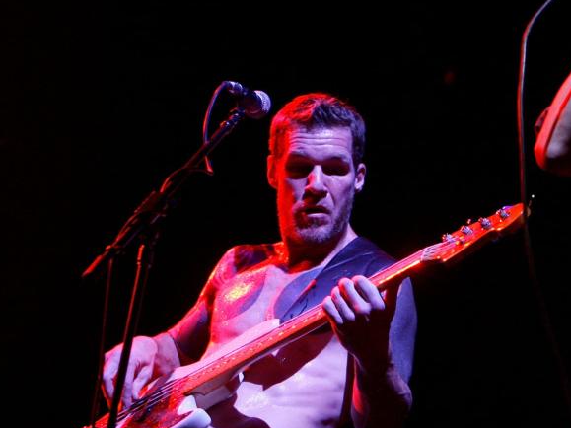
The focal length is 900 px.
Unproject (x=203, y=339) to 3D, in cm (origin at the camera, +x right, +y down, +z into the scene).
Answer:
(-34, 52, 377)

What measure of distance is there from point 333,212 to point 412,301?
0.55 m

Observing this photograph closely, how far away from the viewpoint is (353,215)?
4.42 m

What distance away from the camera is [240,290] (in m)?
3.70

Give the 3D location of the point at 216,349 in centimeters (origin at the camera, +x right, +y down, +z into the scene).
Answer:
(-25, 50, 335)

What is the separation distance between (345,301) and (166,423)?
75cm

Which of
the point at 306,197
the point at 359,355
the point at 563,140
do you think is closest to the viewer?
the point at 563,140

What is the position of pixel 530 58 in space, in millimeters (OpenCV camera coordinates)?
(1146, -731, 4106)

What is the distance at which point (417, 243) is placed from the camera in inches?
166

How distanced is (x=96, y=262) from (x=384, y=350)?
956 mm

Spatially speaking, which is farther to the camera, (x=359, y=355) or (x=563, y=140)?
(x=359, y=355)

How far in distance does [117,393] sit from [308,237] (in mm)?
1461

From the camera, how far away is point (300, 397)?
3.19 m

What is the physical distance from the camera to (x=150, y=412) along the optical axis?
3.20 m

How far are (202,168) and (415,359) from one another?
1816 mm

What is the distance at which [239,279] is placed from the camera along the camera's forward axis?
3.77 metres

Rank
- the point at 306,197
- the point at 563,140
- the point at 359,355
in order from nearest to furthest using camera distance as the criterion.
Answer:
the point at 563,140 → the point at 359,355 → the point at 306,197

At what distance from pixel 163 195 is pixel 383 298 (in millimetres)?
778

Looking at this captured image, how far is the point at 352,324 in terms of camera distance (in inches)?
112

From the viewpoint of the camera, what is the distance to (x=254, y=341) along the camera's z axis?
319 centimetres

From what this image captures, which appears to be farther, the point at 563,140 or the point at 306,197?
the point at 306,197

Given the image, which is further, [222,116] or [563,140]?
[222,116]

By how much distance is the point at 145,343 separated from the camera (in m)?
3.62
